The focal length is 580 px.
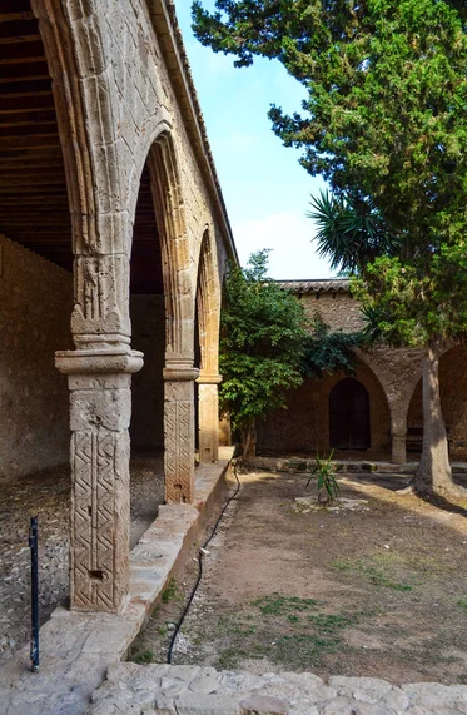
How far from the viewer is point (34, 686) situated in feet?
8.68

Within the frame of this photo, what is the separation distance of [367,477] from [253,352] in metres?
3.43

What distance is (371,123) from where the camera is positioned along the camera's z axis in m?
7.81

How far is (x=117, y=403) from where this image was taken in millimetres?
3489

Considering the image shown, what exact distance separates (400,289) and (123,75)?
18.4ft

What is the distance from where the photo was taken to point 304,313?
1355 cm

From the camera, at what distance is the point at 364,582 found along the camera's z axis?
17.7 ft

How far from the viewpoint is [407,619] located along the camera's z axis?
4.52 metres

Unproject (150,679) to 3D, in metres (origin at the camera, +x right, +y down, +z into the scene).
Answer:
(-0.39, 1.50, 2.68)

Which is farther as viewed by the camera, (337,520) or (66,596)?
(337,520)

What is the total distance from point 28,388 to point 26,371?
11.2 inches

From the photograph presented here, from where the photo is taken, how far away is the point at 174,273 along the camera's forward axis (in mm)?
6375

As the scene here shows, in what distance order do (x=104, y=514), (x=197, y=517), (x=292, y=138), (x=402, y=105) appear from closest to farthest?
(x=104, y=514) → (x=197, y=517) → (x=402, y=105) → (x=292, y=138)

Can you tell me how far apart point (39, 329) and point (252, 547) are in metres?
5.33

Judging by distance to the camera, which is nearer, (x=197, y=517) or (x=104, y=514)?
(x=104, y=514)

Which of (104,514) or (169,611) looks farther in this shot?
(169,611)

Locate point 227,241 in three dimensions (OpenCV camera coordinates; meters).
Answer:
(-0.13, -2.32, 11.58)

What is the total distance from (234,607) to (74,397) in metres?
2.38

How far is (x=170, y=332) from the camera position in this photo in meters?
6.52

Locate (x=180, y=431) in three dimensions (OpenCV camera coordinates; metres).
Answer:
(-0.60, 0.84, 6.59)

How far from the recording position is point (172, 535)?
538 cm

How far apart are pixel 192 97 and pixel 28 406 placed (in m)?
5.53

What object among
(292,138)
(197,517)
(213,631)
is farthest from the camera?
(292,138)
